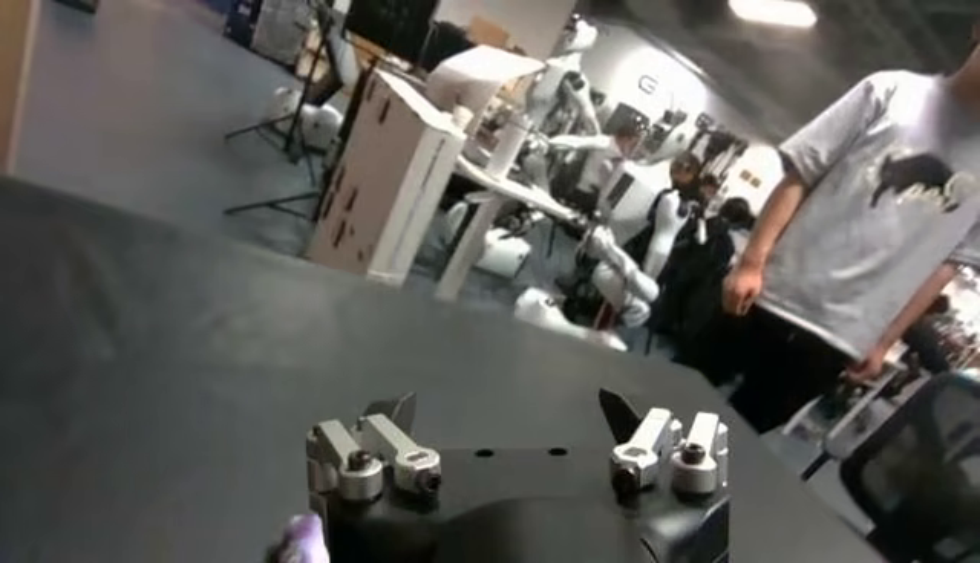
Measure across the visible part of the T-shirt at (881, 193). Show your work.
Real span ≈ 68.5 cm
Opposite edges: (857, 357), (900, 73)
Apparent span = √((900 - 857)² + (357 - 73)²) = 287 px
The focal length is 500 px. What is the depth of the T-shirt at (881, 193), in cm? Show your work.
Distance = focal length · real span / apparent span = 500 · 68.5 / 287 = 119.3 cm
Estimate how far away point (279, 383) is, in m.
0.379
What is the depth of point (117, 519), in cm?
24.9
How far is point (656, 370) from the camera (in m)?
0.780
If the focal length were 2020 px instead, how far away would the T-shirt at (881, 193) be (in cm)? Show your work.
Distance = focal length · real span / apparent span = 2020 · 68.5 / 287 = 482.1 cm
